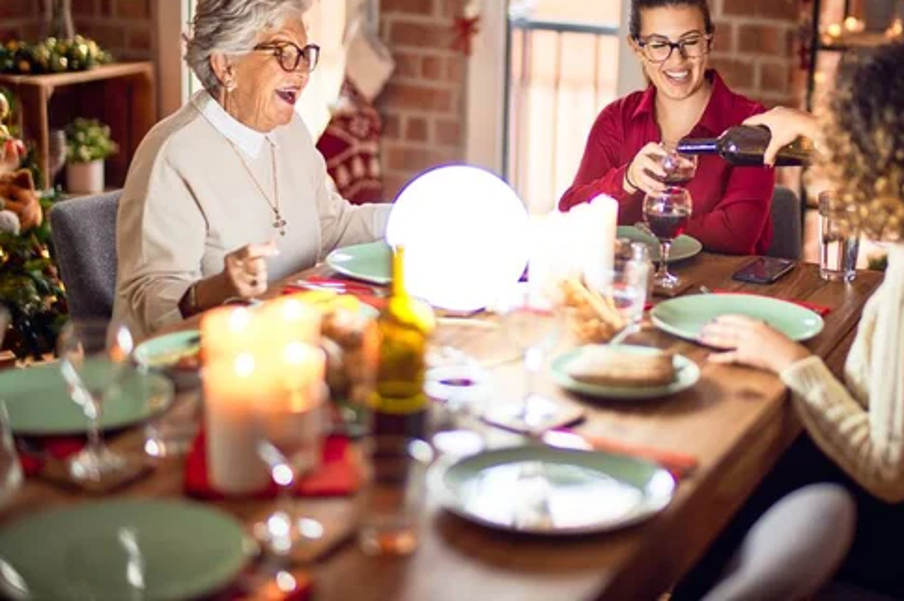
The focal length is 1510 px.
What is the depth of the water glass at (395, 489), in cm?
152.8
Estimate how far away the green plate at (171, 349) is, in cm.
205.9
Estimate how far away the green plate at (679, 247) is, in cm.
285.2
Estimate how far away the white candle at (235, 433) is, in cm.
162.5
